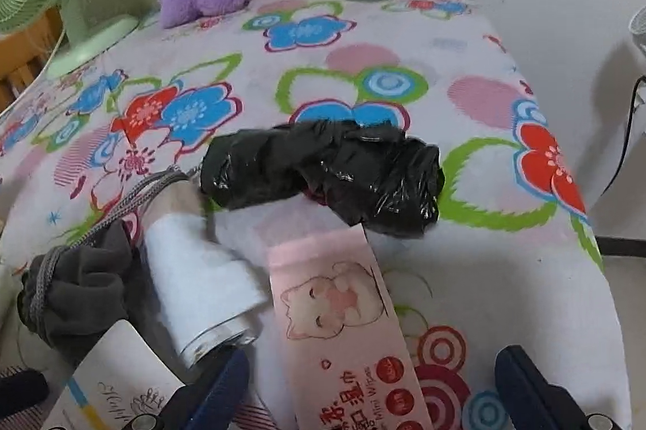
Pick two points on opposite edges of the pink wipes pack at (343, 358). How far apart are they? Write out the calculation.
True size ≈ 4.0 cm
Edges: (287, 376), (404, 339)
Apparent size = √((404 - 287)² + (376 - 339)²) = 123 px
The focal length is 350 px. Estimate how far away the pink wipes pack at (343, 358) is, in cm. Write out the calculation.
Distance = focal length · true size / apparent size = 350 · 4.0 / 123 = 11.4 cm
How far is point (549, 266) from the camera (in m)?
0.136
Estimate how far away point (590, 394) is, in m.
0.107
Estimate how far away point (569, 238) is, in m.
0.145
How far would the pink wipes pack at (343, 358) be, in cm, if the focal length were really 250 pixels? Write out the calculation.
Distance = focal length · true size / apparent size = 250 · 4.0 / 123 = 8.1 cm
